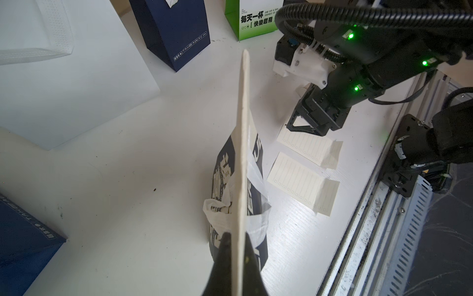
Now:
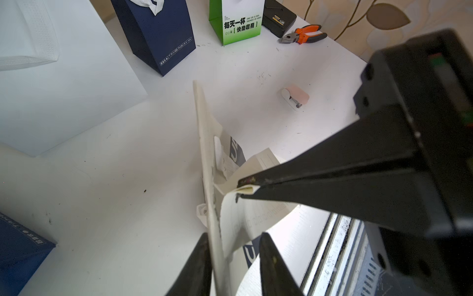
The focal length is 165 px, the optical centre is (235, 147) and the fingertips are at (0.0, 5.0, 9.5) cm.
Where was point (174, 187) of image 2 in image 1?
[183, 187]
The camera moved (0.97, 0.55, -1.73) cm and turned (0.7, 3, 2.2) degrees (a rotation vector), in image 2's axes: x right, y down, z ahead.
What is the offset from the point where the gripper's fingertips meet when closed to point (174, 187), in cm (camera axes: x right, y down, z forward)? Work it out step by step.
Match in image 1: (183, 187)
Lens distortion: small
With the camera's turn undone = (183, 187) rotated by (-0.7, -3, -2.2) degrees = (175, 192)
Shift in y = 192 - 187 = 5 px, too small to triangulate
Depth ≈ 32.6 cm
Right of the camera ≈ -12.2 cm
Down from the camera ≈ 7.4 cm
Offset = (right, down, depth) - fingertips = (-12.2, 7.4, 32.6) - (0.0, 5.0, 9.5) = (-12.2, 2.4, 23.1) cm
Would the fingertips close on that exact spot? no
